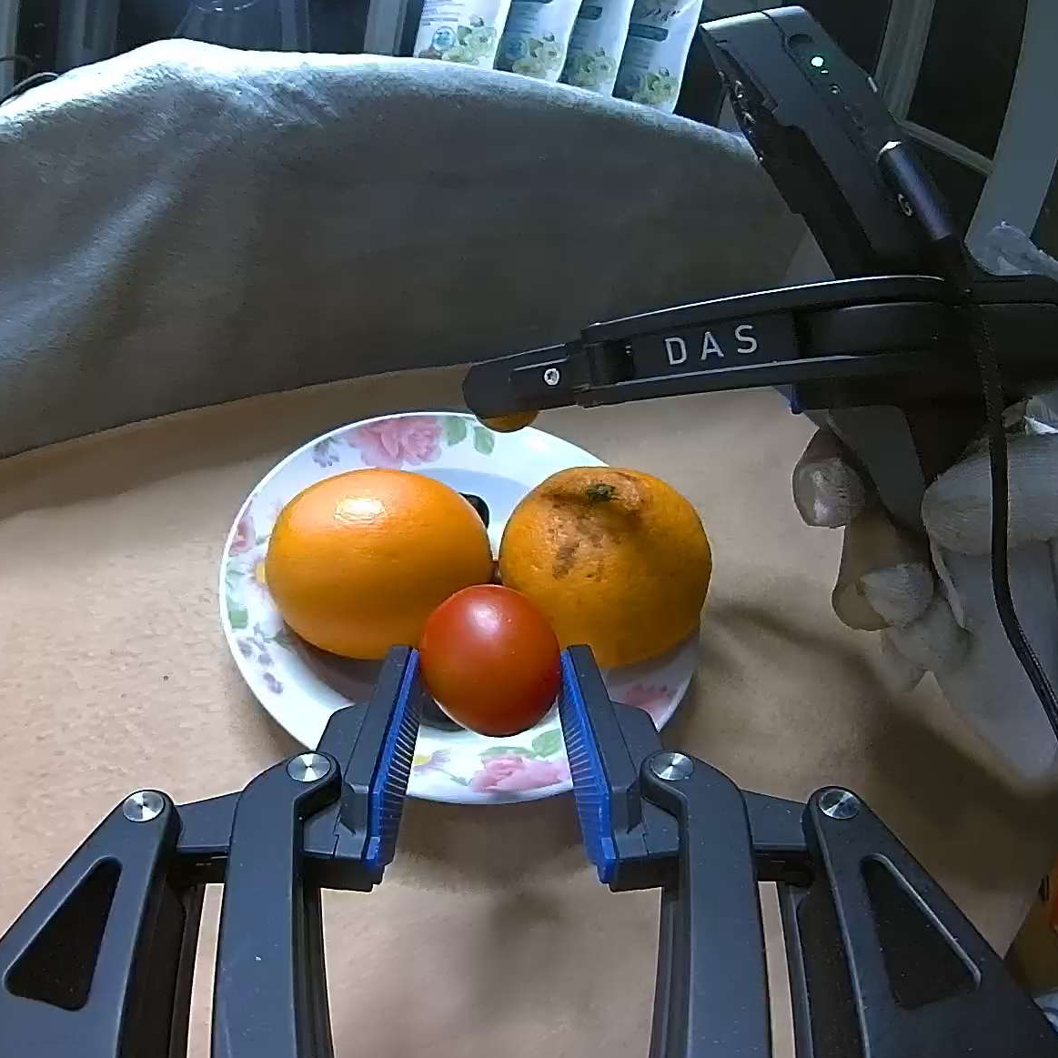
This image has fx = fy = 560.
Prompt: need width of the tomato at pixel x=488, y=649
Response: roughly 28 mm

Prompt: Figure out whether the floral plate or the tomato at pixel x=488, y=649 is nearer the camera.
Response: The tomato is in front.

